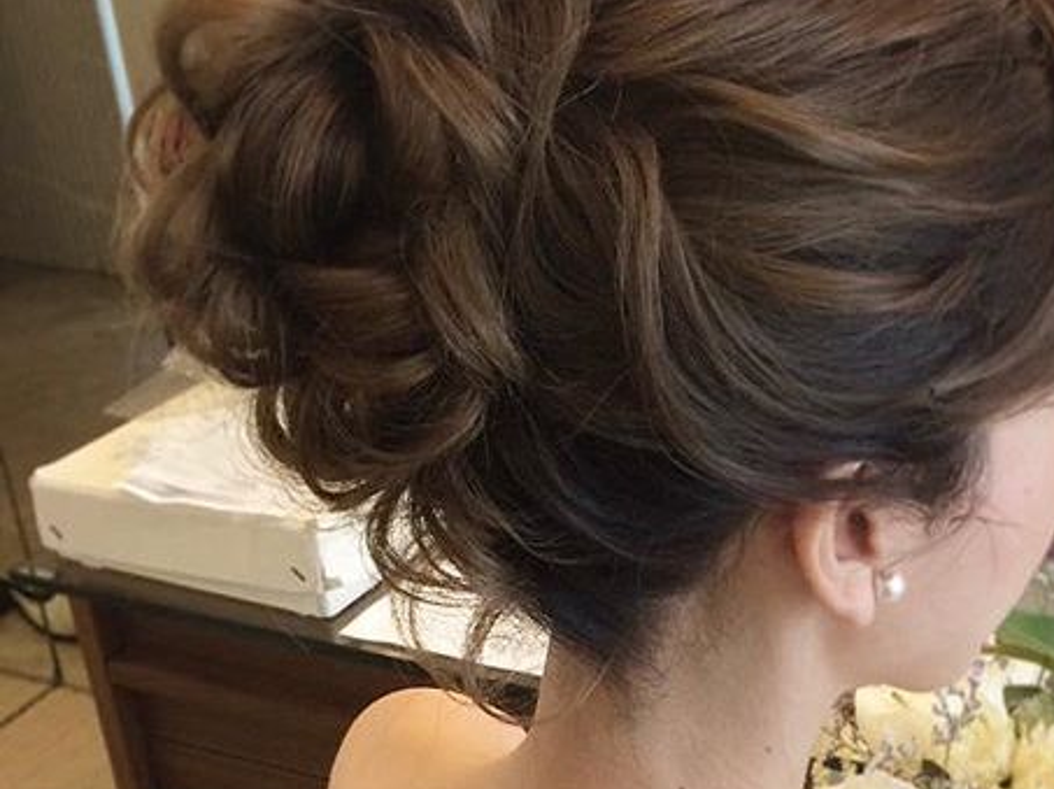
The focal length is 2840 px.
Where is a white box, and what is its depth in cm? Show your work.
Pixel: (201, 508)
Edge pixels: (43, 466), (373, 569)
Size in the image = sqrt((373 - 43)^2 + (569 - 466)^2) = 346 px
Actual size ≈ 18.0 cm
Distance from the camera = focal length * actual size / size in the image = 2840 * 18.0 / 346 = 147.7 cm
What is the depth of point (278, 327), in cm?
83.0
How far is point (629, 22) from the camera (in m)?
0.780
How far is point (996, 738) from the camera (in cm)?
102.2
